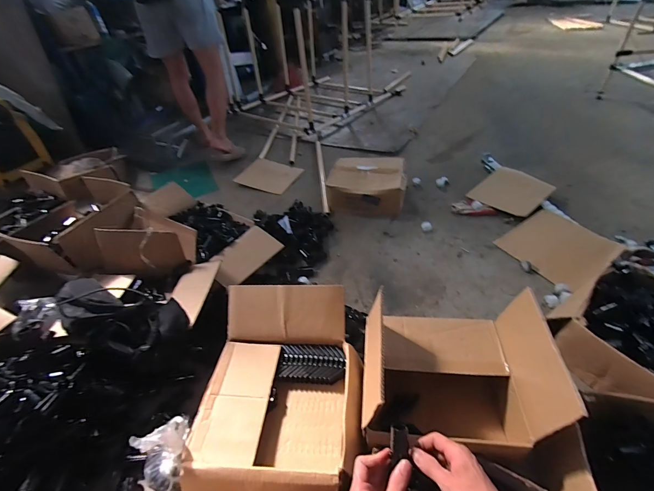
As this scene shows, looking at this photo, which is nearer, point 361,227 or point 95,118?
point 361,227

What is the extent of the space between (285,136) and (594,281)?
172.4cm

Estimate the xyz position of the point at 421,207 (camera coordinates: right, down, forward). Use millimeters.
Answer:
(408, -162, 1346)

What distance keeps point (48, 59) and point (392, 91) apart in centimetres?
212.9

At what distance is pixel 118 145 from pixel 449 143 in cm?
202.0

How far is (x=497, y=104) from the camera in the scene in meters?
1.846

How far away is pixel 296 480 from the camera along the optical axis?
0.573 m

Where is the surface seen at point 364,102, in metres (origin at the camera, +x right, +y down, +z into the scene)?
(0.272, -1.035, 2.274)

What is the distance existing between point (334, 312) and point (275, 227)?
586 millimetres

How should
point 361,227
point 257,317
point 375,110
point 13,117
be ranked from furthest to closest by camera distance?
point 375,110
point 13,117
point 361,227
point 257,317

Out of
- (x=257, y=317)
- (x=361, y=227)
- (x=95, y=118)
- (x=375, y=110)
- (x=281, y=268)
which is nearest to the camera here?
(x=257, y=317)

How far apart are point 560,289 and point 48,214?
1835mm

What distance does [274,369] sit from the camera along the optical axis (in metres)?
0.753

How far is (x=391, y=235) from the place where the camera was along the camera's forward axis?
125.2 cm

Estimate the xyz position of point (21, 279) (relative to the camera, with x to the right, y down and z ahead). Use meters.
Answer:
(-1.123, 0.124, 1.167)

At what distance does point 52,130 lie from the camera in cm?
195.8

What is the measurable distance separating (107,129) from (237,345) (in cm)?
187.7

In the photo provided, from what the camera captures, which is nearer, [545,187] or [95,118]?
[545,187]

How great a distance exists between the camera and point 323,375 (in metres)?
0.754

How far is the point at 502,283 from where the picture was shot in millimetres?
1020

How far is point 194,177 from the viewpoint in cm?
173.2

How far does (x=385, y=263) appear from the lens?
1135mm

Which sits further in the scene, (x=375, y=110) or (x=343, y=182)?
(x=375, y=110)
